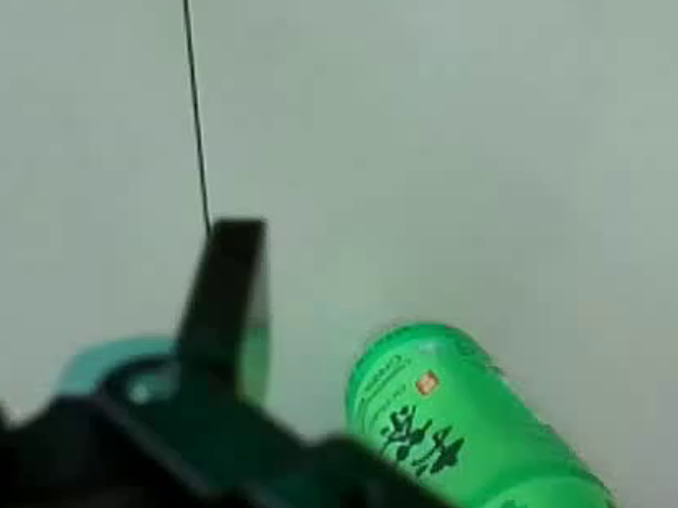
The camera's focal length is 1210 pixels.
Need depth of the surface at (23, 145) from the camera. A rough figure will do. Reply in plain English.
I'd say 480 mm.

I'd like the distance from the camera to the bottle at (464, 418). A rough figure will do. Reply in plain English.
The bottle at (464, 418) sits about 455 mm away.

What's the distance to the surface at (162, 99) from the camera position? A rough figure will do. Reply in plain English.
The depth is 486 mm.

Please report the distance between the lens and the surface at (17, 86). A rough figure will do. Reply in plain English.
It's about 473 mm away.

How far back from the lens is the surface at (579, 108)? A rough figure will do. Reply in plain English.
Roughly 526 mm.

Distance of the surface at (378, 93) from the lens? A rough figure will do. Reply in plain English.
Approximately 504 mm.

